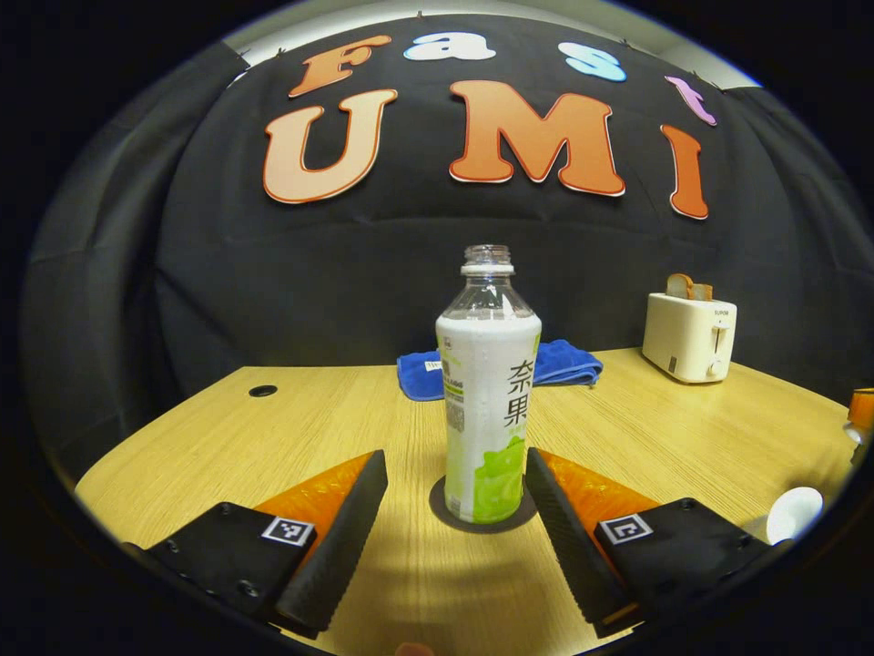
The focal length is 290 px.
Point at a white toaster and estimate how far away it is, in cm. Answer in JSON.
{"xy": [690, 329], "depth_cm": 39.6}
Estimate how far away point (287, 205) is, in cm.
47.7
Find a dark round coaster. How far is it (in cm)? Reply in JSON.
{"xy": [523, 513], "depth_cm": 19.4}
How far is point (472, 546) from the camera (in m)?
0.16
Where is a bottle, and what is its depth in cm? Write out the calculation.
Pixel: (487, 324)
Opposite edges: (444, 384), (532, 384)
Span in the image = 532 - 444 = 88 px
True span ~ 4.9 cm
Distance from the camera = focal length * true span / span in the image = 290 * 4.9 / 88 = 16.1 cm
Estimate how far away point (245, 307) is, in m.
0.53
